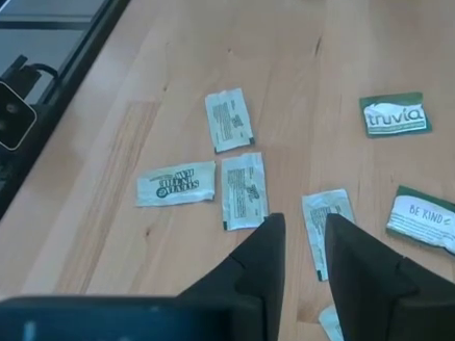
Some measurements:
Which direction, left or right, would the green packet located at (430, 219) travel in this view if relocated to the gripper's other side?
left
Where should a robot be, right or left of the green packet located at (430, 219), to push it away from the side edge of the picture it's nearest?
right
